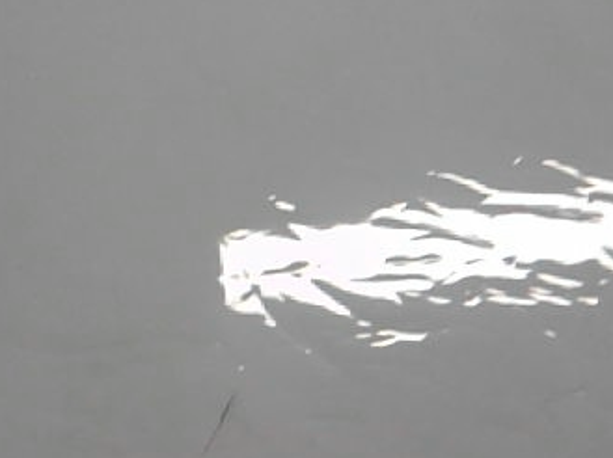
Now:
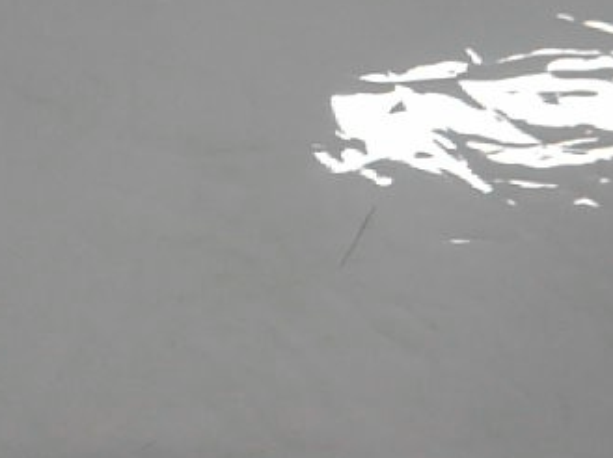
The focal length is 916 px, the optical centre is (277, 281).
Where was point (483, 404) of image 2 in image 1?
out of view
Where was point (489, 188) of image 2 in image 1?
[339, 368]
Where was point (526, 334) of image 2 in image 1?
out of view
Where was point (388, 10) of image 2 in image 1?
[237, 206]
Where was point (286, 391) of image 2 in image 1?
out of view
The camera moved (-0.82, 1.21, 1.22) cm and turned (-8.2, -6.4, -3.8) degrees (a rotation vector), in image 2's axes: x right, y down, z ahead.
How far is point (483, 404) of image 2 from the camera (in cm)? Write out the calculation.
In image 1: out of view, so can't triangulate
Depth by eye ≈ 18.7 cm
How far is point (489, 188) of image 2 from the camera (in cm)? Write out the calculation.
In image 1: (339, 368)
Lens distortion: small
With the camera's turn undone = (339, 368) rotated by (8.2, 6.4, 3.8) degrees = (441, 244)
Disparity in y = 244 - 188 = 56 px
Pixels from centre = 244 - 281 = -37 px
Depth = (focal length · move down - pixels from centre · move ahead) / disparity = (916 · 1.21 - (-37) · 1.22) / 56 = (1108.36 - (-45.14)) / 56 = 1153.5 / 56 = 20.6 cm
